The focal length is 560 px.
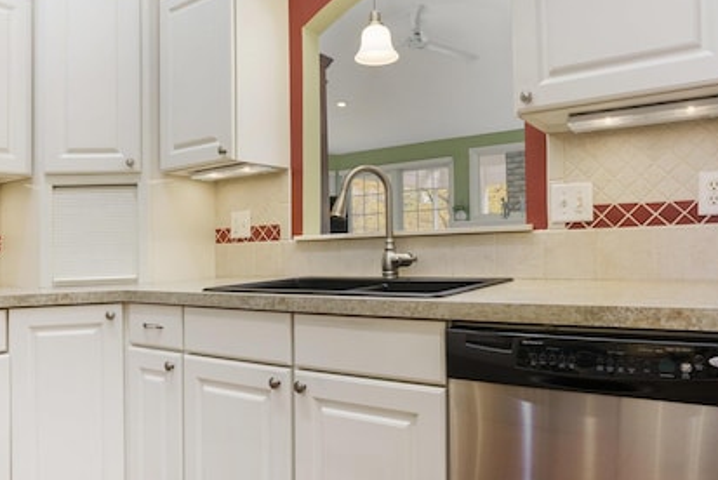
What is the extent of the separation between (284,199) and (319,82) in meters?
0.57

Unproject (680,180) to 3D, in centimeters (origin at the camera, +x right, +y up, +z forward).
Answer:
(95, 17, 168)

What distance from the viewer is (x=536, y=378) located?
3.77 ft

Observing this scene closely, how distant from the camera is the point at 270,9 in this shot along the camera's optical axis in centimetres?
243

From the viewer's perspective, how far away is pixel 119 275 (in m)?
2.38

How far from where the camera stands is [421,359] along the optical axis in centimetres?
132

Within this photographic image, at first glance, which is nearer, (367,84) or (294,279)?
(294,279)

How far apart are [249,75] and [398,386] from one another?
59.0 inches

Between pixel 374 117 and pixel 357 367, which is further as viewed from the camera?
pixel 374 117

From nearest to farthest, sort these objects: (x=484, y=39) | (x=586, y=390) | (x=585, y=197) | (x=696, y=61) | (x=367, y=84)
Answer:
(x=586, y=390), (x=696, y=61), (x=585, y=197), (x=484, y=39), (x=367, y=84)

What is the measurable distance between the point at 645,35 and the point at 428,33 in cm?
195

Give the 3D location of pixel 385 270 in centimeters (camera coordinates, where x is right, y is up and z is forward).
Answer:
(10, -12, 207)

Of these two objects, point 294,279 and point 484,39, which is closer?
point 294,279

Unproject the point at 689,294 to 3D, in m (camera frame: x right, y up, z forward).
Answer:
(0.73, -0.12, 1.23)

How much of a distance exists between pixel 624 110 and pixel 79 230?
208 cm

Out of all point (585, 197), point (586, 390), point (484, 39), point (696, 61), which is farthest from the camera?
point (484, 39)

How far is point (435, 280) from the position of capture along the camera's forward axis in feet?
6.53

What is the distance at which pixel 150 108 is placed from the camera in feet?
7.97

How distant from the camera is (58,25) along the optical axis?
233 cm

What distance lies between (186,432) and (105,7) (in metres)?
1.77

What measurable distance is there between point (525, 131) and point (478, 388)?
104 centimetres

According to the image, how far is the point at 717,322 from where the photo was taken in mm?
991

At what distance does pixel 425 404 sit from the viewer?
1313mm
